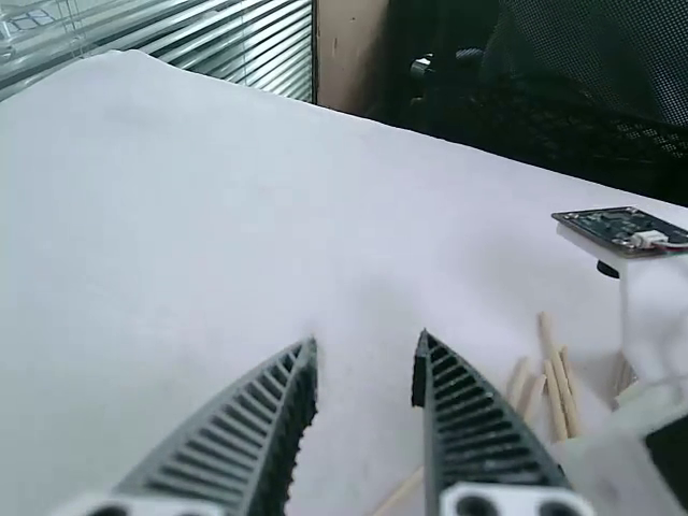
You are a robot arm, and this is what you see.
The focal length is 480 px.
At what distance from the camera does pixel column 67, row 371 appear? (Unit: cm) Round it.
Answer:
27
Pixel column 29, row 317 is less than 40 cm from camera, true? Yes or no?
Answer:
yes
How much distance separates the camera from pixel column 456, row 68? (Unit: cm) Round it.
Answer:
76
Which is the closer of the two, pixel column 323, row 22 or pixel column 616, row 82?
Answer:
pixel column 616, row 82
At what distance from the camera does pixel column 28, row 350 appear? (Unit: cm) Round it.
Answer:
28
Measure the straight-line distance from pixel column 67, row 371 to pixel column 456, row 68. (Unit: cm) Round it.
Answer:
69
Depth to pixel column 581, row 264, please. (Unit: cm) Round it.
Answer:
35
